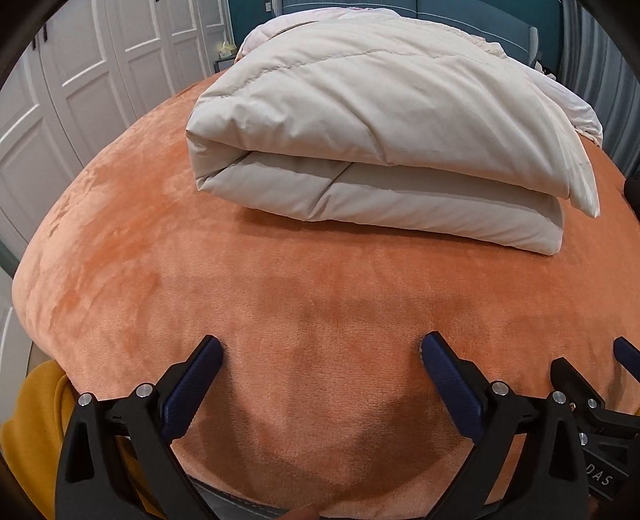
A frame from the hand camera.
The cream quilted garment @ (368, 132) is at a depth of 86 millimeters.
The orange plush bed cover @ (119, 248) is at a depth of 150 millimeters.
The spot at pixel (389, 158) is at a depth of 95 millimeters.
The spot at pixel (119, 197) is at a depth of 191 millimeters.
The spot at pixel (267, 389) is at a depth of 101 millimeters.
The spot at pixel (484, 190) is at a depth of 109 millimeters.
